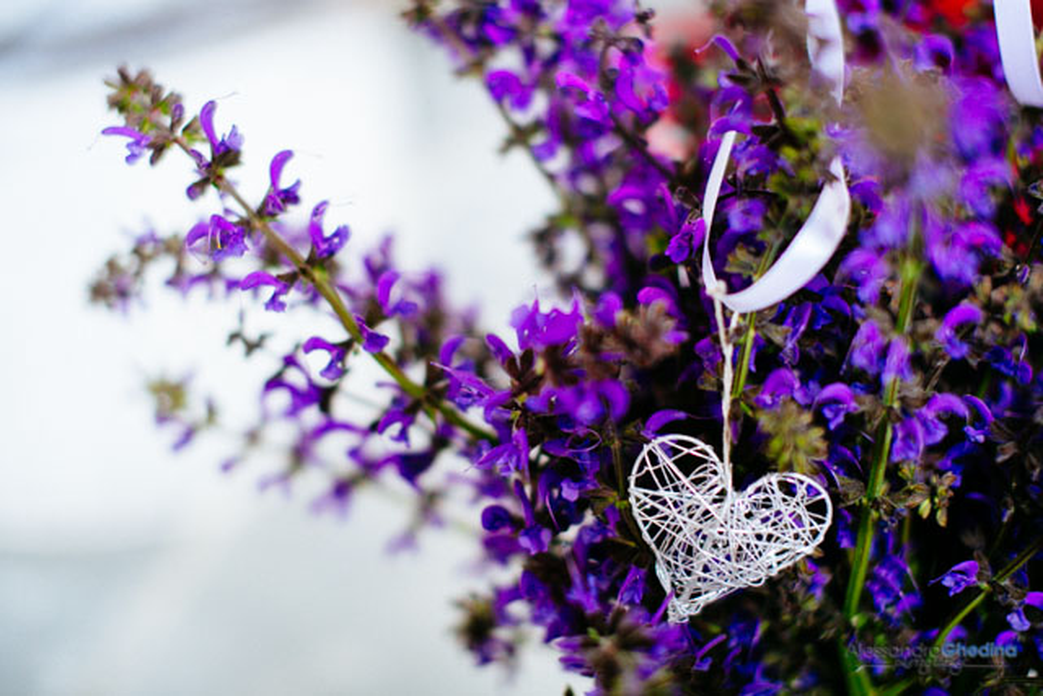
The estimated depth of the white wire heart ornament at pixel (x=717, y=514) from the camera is 36.4 cm.
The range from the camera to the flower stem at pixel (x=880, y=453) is 36.6 cm.
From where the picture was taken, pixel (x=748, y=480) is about 38.8 cm away.
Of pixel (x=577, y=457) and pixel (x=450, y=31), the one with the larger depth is pixel (x=450, y=31).
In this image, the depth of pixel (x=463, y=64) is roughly 51.7 cm.
